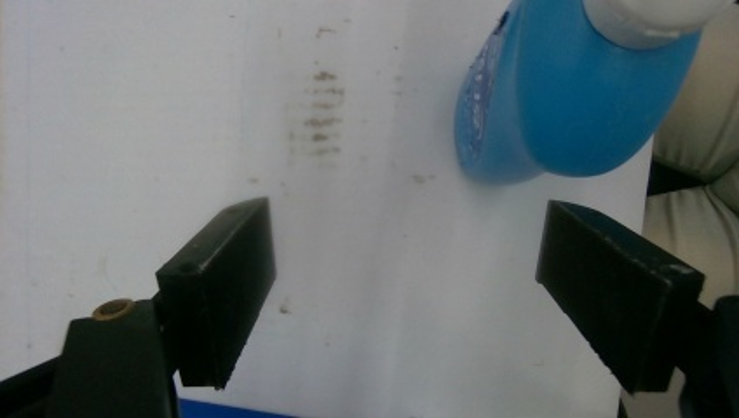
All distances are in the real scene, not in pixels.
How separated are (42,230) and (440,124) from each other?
32.8cm

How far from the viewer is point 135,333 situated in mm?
61

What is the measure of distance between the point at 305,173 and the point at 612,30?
0.219 meters

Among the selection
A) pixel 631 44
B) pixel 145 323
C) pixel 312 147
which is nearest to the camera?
pixel 145 323

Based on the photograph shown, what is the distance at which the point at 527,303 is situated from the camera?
277 mm

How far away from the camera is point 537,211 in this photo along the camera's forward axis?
273mm

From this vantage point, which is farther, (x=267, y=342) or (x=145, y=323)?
(x=267, y=342)

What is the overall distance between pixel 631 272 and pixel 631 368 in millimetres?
19

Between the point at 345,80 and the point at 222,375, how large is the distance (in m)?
0.240

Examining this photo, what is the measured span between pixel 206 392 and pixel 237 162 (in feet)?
0.610

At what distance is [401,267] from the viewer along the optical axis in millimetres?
283

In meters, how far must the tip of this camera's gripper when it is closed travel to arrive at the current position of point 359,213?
0.170

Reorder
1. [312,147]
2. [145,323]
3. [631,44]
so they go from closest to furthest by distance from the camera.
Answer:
[145,323]
[631,44]
[312,147]

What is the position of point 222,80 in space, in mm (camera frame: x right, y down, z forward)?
(-112, -98, 286)

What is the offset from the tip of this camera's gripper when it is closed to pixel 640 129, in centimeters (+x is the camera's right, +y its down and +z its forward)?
(7.4, -3.2, 0.3)

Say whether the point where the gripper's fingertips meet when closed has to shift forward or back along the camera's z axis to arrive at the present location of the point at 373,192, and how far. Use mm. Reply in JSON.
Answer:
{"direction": "forward", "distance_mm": 168}

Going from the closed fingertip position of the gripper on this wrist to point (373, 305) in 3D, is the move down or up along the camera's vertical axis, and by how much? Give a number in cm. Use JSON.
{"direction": "down", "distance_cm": 6.5}

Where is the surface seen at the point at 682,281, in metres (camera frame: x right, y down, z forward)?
(0.054, 0.012, 0.065)

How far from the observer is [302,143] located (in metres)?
0.284

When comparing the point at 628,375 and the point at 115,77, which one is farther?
the point at 115,77

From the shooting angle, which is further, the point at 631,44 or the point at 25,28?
the point at 25,28

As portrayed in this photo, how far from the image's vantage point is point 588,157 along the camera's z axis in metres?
0.125

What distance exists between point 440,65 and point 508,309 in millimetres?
185

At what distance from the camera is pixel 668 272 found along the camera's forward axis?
0.067 meters

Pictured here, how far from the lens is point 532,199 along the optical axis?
0.273 meters

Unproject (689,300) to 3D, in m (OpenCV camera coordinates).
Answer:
(0.056, 0.016, 0.066)

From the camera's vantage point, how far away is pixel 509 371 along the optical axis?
0.281m
